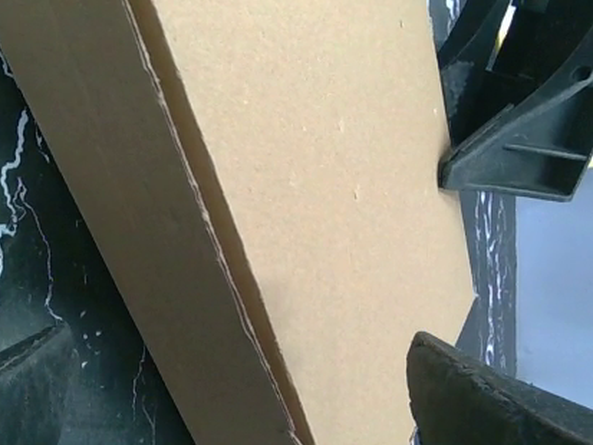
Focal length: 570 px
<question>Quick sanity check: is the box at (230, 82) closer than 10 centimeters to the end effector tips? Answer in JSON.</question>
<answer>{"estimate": true}</answer>
